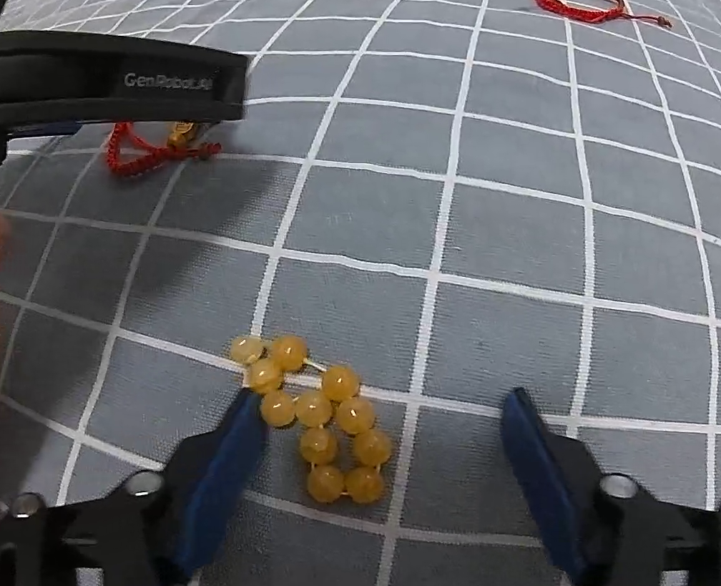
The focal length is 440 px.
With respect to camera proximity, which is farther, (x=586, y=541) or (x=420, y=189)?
(x=420, y=189)

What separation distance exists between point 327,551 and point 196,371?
6.2 cm

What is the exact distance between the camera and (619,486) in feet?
0.221

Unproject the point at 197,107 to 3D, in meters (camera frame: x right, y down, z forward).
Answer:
(-0.048, -0.053, 0.113)

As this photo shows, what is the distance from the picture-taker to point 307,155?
0.152 metres

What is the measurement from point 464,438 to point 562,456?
0.102ft

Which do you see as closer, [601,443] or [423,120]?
[601,443]

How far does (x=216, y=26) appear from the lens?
8.32 inches

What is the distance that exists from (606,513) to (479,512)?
0.138 ft

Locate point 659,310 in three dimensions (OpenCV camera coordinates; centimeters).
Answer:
(9.5, 0.6, 11.8)

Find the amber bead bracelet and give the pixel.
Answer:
(322,418)

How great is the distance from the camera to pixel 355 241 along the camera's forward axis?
135 mm

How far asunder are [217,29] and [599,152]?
20.7 cm

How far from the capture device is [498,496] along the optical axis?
0.102 m

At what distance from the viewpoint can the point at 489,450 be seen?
107 millimetres

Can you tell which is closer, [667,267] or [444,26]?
[667,267]

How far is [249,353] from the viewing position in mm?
121

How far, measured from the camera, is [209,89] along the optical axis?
0.116 m
